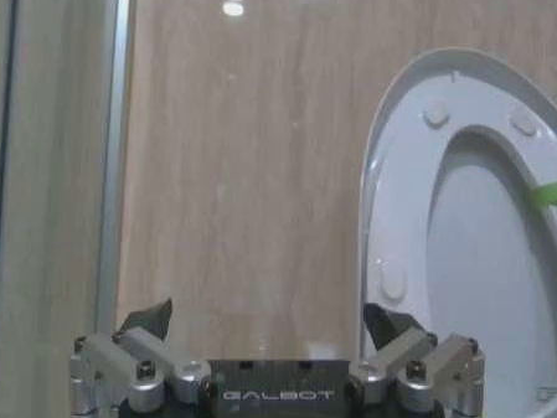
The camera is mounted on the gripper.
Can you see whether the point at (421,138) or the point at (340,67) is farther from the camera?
point at (340,67)
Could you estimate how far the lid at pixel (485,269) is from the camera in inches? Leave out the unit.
25.0
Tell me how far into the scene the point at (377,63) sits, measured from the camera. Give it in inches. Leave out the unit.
37.1
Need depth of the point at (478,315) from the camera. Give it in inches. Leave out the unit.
24.6
